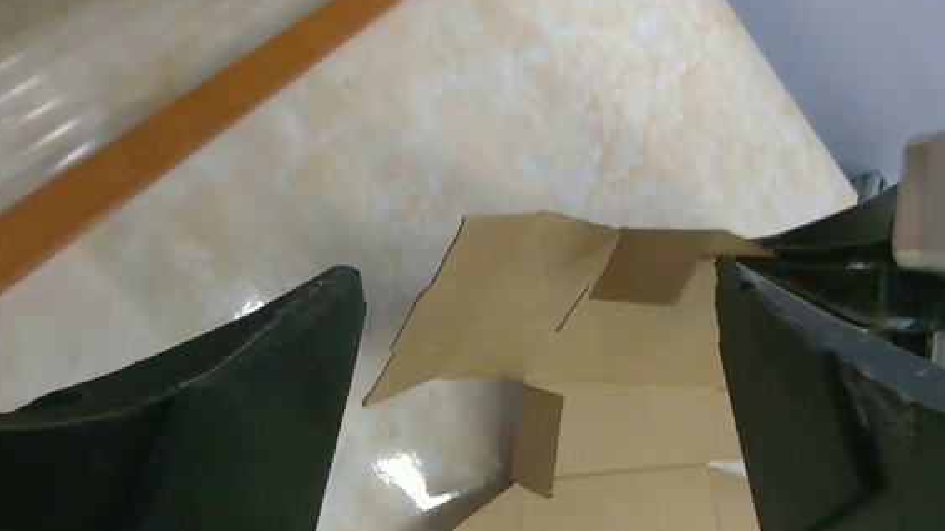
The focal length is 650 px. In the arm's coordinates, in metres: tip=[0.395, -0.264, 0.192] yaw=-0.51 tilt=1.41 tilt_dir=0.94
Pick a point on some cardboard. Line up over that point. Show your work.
Cardboard: at (556, 296)
Going straight down, the gripper lands at: (285, 398)
Gap right in the image ≈ 0.094 m
Gap up in the image ≈ 0.047 m
Image right, in the arm's axes = (cos(yaw), sin(yaw)) = (cos(-0.51), sin(-0.51)) = (0.873, -0.488)
Image up, in the arm's axes = (-sin(yaw), cos(yaw)) = (0.488, 0.873)
Move = gap right × image right + gap up × image up = 0.094 × (0.873, -0.488) + 0.047 × (0.488, 0.873) = (0.105, -0.005) m
Goal = tip + move = (0.395, -0.264) + (0.105, -0.005) = (0.500, -0.269) m
Length of the move = √(0.105² + (-0.005)²) = 0.105 m
Lined up to begin with (within 0.02 m)? 0.105 ≥ 0.02, so no
